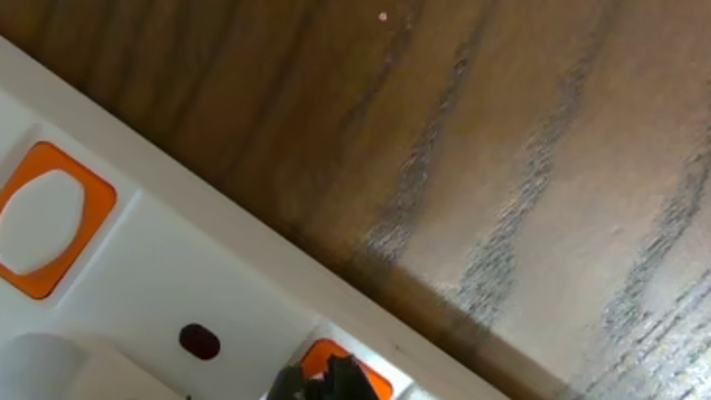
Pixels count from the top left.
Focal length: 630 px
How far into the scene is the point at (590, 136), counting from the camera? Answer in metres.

0.109 metres

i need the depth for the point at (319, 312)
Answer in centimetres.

10.3 centimetres

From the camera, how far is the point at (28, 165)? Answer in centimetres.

9.4 centimetres

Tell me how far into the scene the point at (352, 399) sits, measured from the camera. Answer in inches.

3.1 inches

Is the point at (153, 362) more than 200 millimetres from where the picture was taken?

Nope

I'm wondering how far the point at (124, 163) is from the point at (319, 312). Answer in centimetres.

4.0 centimetres

